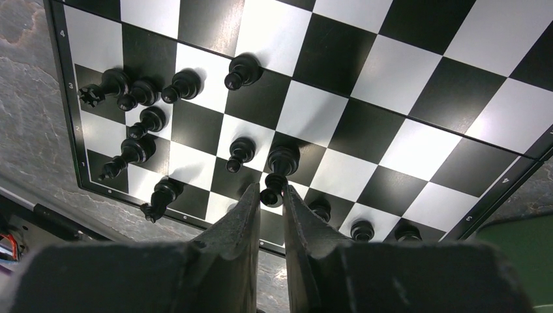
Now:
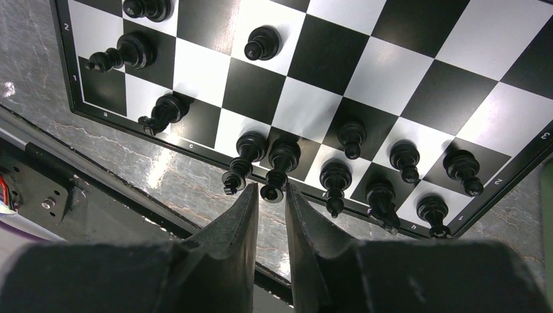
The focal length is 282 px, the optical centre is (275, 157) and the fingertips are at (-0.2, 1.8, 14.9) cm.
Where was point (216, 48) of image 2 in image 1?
[204, 147]
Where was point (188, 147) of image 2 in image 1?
[182, 218]
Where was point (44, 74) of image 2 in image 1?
[54, 153]
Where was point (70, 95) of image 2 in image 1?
[78, 175]
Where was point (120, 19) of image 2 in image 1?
[123, 125]
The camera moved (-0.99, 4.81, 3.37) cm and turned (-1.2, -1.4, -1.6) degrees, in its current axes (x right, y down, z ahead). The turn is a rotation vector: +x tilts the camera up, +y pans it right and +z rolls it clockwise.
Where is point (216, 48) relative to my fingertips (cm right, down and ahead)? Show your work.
Match in image 1: (204, 147)
Lens distortion: small
Corrected for the turn = (204, 147) rotated by (1.2, 1.4, 1.6) degrees = (212, 139)
Parallax in y = 139 - 48 = 91 px
Pixels from centre = 139 - 157 = -18 px
Depth = (focal length * move down - pixels from centre * move ahead) / parallax = (282 * 4.81 - (-18) * 3.37) / 91 = (1356.42 - (-60.66)) / 91 = 1417.08 / 91 = 15.6 cm
Right of the camera = (x - centre x) * depth / focal length = (216 - 275) * 15.6 / 282 = -3.3 cm
Down from the camera = (y - centre y) * depth / focal length = (48 - 157) * 15.6 / 282 = -6.0 cm
Offset = (right, down, depth) - fingertips = (-3.3, -6.0, 15.6) - (-0.2, 1.8, 14.9) = (-3.1, -7.8, 0.7) cm
Between the fingers? no
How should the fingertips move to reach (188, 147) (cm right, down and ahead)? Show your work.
Match in image 1: (182, 218)
Lens distortion: small
Corrected for the turn = (182, 218) rotated by (1.2, 1.4, 1.6) degrees = (188, 209)
Parallax in y = 209 - 147 = 62 px
Pixels from centre = 209 - 157 = 52 px
Depth = (focal length * move down - pixels from centre * move ahead) / parallax = (282 * 4.81 - 52 * 3.37) / 62 = (1356.42 - 175.24) / 62 = 1181.18 / 62 = 19.1 cm
Right of the camera = (x - centre x) * depth / focal length = (188 - 275) * 19.1 / 282 = -5.9 cm
Down from the camera = (y - centre y) * depth / focal length = (147 - 157) * 19.1 / 282 = -0.7 cm
Offset = (right, down, depth) - fingertips = (-5.9, -0.7, 19.1) - (-0.2, 1.8, 14.9) = (-5.7, -2.5, 4.2) cm
Between the fingers? no
